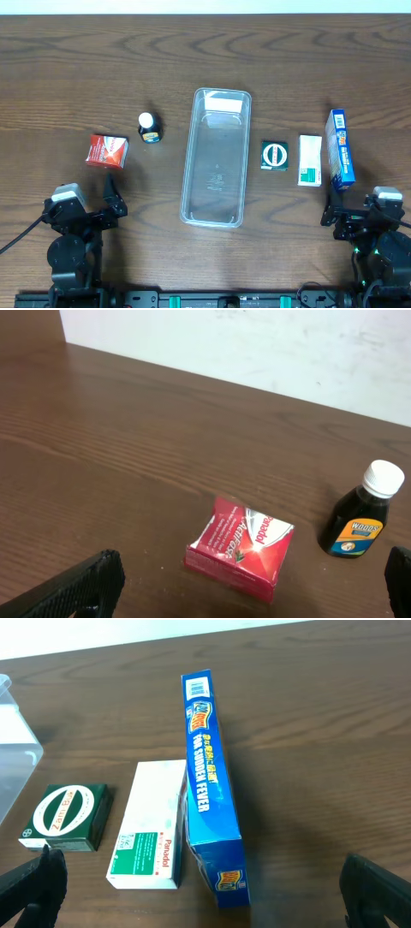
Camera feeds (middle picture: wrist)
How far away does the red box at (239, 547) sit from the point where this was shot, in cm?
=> 24.6 cm
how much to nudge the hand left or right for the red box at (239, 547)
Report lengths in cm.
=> left: 0.7 cm
